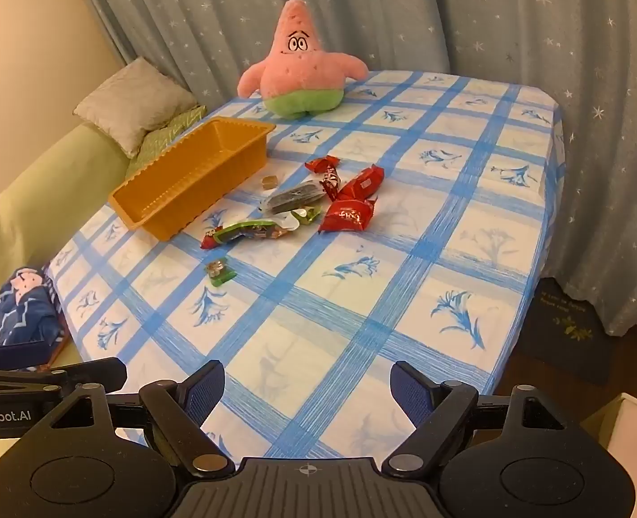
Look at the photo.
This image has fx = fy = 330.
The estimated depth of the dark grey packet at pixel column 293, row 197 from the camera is 16.2 inches.
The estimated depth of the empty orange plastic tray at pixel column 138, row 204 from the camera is 22.1 inches.
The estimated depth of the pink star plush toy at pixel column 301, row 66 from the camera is 21.1 inches.
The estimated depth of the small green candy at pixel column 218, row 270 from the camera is 14.8 inches.
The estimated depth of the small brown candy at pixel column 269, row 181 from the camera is 19.2 inches.
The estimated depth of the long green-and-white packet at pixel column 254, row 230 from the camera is 15.5 inches.
